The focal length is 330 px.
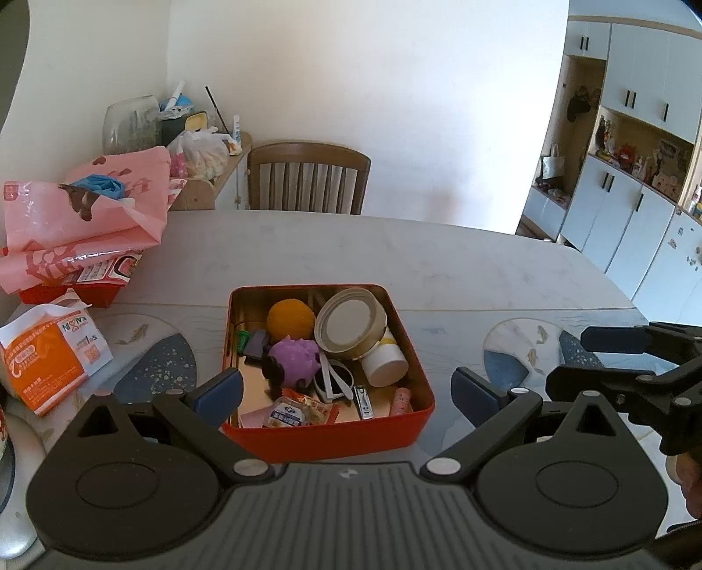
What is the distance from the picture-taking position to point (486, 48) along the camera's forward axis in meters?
0.959

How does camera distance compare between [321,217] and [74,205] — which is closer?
[74,205]

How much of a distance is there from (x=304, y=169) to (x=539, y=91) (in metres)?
1.106

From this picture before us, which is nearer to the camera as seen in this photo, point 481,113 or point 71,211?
point 71,211

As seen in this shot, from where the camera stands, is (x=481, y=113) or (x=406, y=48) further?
(x=481, y=113)

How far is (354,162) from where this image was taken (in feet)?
3.725

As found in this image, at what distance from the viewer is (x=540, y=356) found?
0.413 m

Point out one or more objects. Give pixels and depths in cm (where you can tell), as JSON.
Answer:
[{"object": "round tin lid", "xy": [351, 322], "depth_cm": 33.3}, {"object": "red tin box", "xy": [333, 432], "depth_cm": 24.5}, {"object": "orange tissue pack", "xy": [48, 355]}, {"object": "nail clipper", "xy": [364, 401], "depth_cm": 31.7}, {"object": "orange ball", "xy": [290, 320], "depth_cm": 34.0}, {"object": "wooden chair", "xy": [306, 178], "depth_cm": 119.0}]

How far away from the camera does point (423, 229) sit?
692 mm

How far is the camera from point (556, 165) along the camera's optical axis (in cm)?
260.3

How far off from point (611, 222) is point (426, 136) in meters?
1.817

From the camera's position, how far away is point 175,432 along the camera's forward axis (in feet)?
0.226

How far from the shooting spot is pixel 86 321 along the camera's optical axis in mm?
267

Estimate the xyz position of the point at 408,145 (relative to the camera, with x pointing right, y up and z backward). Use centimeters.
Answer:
(24.5, 58.7, -121.4)

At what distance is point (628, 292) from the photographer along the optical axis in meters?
1.738

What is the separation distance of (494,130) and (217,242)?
1.238 metres

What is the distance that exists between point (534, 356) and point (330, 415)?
1.005 ft

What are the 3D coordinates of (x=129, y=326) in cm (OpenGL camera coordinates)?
(-28.6, -4.6, -36.1)
